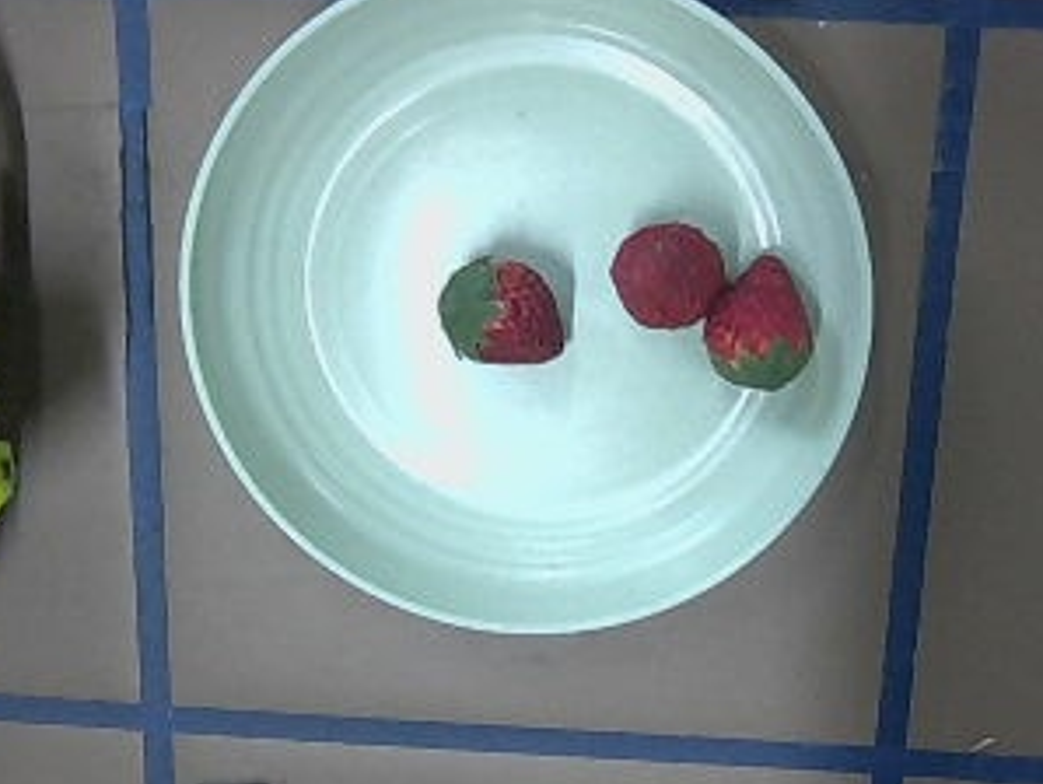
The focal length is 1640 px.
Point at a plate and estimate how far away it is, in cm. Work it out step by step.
Location: (533, 106)
Edge pixels: (183, 292), (869, 292)
Size in pixels = 869 - 183 = 686 px
Actual size ≈ 19.4 cm
Depth = focal length × actual size / size in pixels = 1640 × 19.4 / 686 = 46.4 cm
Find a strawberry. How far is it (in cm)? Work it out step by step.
Location: (495, 306)
Edge pixels: (439, 309), (558, 309)
Size in pixels = 558 - 439 = 119 px
Actual size ≈ 3.3 cm
Depth = focal length × actual size / size in pixels = 1640 × 3.3 / 119 = 45.5 cm
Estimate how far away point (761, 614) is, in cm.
51.0
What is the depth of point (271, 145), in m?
0.46
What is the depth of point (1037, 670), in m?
0.51
